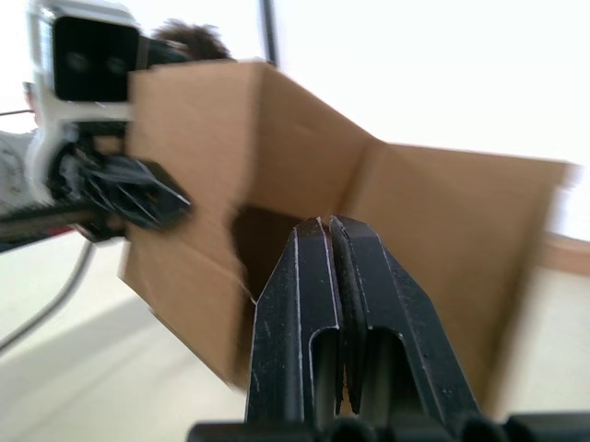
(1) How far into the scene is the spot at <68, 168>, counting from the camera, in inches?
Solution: ~6.9 in
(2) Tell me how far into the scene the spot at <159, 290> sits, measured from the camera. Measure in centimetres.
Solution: ~15.2 cm
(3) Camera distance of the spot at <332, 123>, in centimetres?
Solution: ~12.4 cm
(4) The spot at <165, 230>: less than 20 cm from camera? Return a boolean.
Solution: true
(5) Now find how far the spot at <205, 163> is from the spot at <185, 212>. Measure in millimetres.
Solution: ~21 mm
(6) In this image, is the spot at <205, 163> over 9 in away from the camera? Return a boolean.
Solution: false
